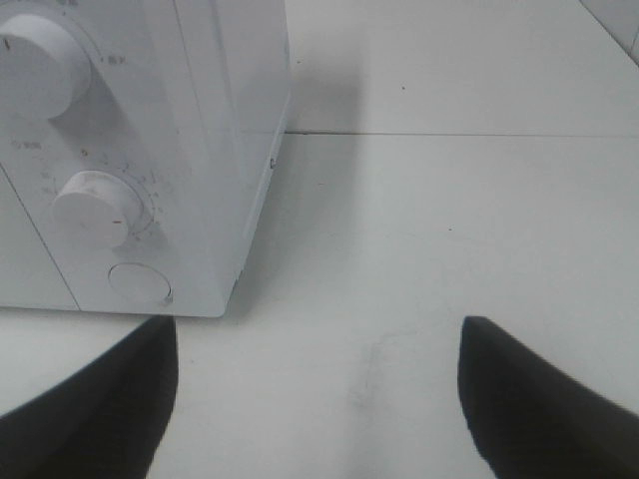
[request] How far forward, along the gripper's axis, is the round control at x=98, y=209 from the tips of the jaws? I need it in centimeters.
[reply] Approx. 12.1 centimeters.
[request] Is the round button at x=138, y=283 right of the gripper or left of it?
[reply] Should be left.
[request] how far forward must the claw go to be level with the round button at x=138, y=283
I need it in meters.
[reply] Approximately 0.157 meters.
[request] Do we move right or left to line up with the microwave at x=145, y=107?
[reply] Hmm, left.
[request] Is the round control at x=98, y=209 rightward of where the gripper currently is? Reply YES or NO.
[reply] NO
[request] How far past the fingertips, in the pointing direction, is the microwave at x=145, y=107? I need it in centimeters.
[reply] 11.8 centimeters or so.
